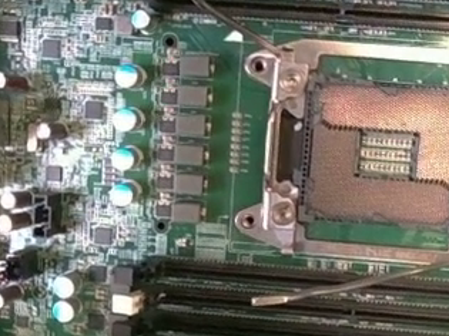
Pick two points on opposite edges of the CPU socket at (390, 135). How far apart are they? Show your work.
Real size ≈ 7.5 cm
Opposite edges: (382, 258), (396, 47)
Size in pixels = √((396 - 382)² + (258 - 47)²) = 211 px
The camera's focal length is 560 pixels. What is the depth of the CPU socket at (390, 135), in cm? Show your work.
Distance = focal length × real size / size in pixels = 560 × 7.5 / 211 = 19.9 cm
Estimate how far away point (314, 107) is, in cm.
19.8
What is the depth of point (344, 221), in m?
0.20
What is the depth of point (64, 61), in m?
0.20
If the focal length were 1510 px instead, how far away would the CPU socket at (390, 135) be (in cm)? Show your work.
Distance = focal length × real size / size in pixels = 1510 × 7.5 / 211 = 53.7 cm
